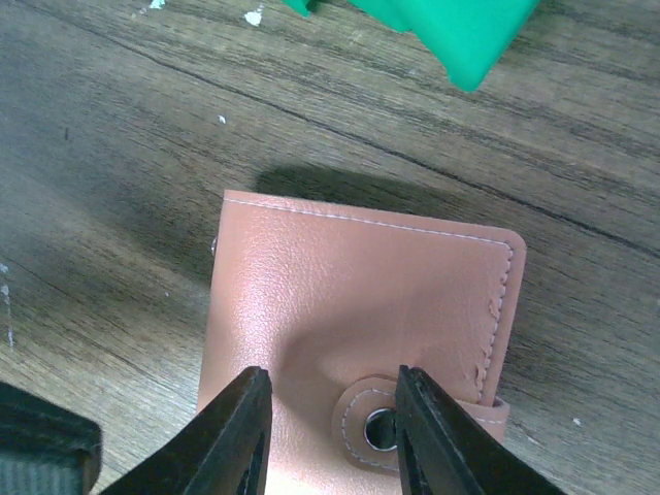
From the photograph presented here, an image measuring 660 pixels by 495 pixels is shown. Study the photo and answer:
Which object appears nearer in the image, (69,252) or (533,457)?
(533,457)

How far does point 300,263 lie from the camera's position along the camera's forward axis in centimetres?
9.8

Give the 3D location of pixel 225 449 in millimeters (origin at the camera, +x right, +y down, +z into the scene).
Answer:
(-16, 32, 64)

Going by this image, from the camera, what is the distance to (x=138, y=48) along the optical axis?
0.126 m

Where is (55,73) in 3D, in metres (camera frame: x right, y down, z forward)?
(-0.092, -0.059, 0.134)

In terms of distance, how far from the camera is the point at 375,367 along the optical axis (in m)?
0.097

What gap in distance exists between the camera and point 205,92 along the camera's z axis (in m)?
0.122

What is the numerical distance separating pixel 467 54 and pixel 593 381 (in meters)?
0.088

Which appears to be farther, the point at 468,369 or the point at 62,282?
the point at 62,282

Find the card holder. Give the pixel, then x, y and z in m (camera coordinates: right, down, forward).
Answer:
(351, 299), at (0.006, 0.012, 0.097)

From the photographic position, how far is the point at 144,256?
13.2 centimetres

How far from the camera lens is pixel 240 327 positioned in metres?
0.104

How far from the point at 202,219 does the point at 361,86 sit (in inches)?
2.45

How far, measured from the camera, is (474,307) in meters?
0.092

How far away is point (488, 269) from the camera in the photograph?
9.1cm

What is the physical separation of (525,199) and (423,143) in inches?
1.19

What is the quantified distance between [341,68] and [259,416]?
0.092m

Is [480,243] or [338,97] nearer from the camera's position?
[480,243]
